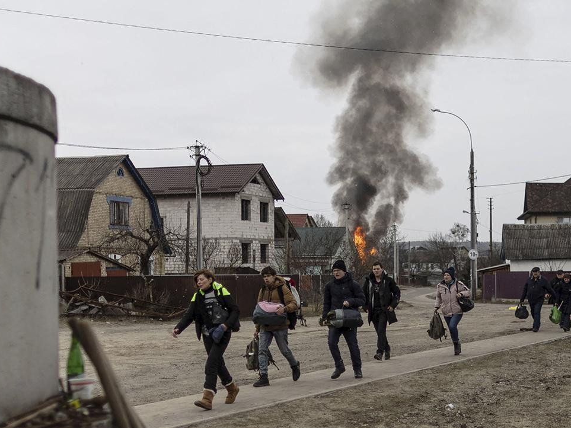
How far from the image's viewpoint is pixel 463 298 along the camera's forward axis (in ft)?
47.4

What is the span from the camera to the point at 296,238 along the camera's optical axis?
56.8 m

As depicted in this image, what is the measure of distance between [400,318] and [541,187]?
2071 inches

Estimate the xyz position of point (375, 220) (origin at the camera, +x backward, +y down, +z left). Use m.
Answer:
(-51.67, 0.43, -5.65)

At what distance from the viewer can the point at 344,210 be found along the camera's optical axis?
167ft

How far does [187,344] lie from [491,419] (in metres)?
11.5

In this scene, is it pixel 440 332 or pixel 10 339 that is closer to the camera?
pixel 10 339

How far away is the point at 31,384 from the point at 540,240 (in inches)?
2097

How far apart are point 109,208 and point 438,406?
3115 cm

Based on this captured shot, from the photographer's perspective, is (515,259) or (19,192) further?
(515,259)

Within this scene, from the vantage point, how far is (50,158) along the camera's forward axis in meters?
4.21

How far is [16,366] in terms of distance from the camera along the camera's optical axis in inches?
152

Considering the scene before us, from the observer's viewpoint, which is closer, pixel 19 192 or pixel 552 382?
pixel 19 192

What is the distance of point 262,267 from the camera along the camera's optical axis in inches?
1992

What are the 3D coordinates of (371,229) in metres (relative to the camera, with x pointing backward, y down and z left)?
(-51.80, 0.99, -5.40)

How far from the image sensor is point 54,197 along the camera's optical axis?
4.32 meters

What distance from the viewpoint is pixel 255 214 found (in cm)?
5044

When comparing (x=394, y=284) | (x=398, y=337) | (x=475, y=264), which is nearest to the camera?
(x=394, y=284)

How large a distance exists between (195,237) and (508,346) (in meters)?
35.1

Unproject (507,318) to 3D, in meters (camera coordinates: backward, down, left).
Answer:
(-27.41, 3.46, -7.39)

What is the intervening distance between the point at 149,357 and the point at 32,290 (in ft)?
42.2

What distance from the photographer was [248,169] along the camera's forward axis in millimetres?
49914

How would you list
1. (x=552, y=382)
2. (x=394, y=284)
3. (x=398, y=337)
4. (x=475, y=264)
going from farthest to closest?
(x=475, y=264) → (x=398, y=337) → (x=394, y=284) → (x=552, y=382)
